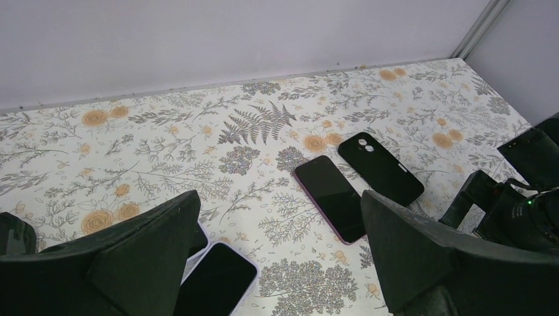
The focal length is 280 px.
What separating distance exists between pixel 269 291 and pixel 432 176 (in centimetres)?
34.8

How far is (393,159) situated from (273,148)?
216 millimetres

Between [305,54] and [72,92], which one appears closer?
[72,92]

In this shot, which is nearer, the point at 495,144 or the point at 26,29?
the point at 26,29

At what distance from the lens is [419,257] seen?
8.5 cm

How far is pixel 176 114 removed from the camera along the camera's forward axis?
1.690 ft

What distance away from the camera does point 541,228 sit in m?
0.289

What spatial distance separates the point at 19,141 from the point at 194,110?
0.274 m

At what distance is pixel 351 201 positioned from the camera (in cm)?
44.5

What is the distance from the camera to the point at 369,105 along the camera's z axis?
59.1 cm

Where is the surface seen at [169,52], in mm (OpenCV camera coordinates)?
(-198, -193, 503)

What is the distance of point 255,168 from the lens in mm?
468

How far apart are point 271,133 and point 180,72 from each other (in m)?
0.216

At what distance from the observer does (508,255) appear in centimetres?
6.2

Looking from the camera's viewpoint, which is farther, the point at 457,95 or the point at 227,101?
the point at 457,95

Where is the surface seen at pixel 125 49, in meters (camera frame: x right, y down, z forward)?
(-0.261, -0.187, 0.472)

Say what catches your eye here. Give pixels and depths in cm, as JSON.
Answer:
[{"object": "purple phone", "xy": [331, 197], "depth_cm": 44.3}, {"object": "black phone", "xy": [380, 168], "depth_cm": 49.3}, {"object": "white phone", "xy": [221, 283], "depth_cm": 35.1}]

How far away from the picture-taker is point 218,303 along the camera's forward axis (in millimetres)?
337
